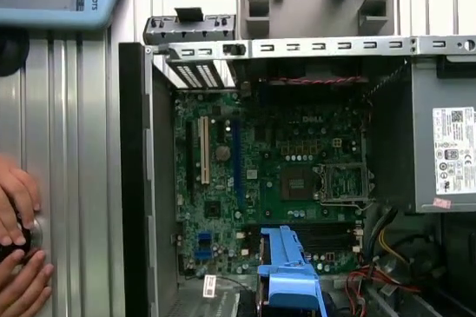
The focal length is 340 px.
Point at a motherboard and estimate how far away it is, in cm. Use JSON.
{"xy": [259, 164], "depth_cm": 44.7}
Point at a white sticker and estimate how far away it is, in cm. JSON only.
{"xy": [458, 140], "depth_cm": 30.7}
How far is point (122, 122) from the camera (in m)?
0.293
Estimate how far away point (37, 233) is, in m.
0.463
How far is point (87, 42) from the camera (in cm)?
46.9
